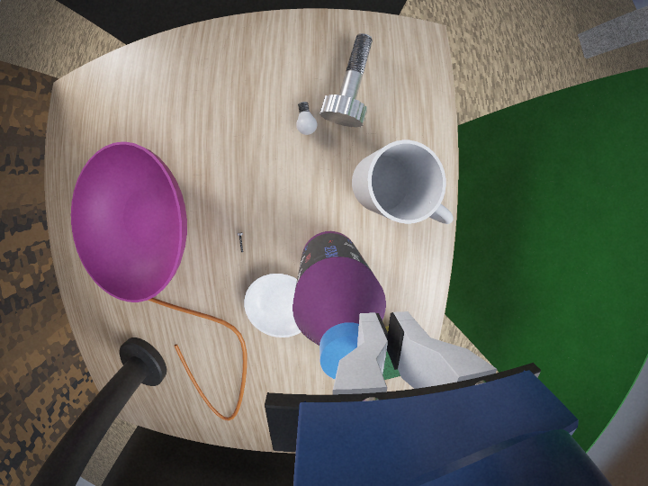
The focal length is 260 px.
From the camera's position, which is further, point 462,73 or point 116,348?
point 462,73

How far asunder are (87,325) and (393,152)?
22.28 inches

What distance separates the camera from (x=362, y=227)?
30.4cm

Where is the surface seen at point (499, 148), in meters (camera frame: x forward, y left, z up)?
(0.602, -0.506, 0.273)

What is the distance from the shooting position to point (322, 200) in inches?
11.66

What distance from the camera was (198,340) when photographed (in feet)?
1.086

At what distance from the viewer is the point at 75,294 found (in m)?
0.312

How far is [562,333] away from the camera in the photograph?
0.377 metres

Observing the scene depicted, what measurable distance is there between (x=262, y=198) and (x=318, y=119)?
0.367 ft

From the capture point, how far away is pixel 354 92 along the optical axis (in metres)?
0.241

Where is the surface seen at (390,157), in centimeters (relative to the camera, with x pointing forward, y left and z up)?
(28.2, -7.6, 9.8)

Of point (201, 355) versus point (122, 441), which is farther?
point (122, 441)

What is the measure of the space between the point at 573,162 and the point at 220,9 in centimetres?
82.4

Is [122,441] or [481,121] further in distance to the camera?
[122,441]

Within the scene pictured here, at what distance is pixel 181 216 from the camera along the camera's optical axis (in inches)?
9.25

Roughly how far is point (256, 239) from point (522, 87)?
1.466 metres

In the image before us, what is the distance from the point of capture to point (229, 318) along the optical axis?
1.063ft
